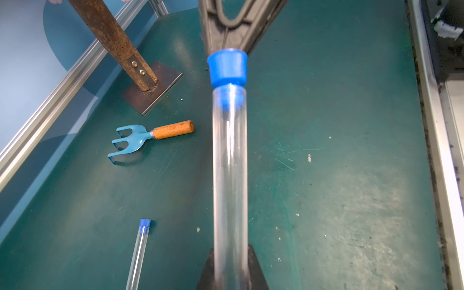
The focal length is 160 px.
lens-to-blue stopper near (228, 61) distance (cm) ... 6
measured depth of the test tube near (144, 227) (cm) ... 25
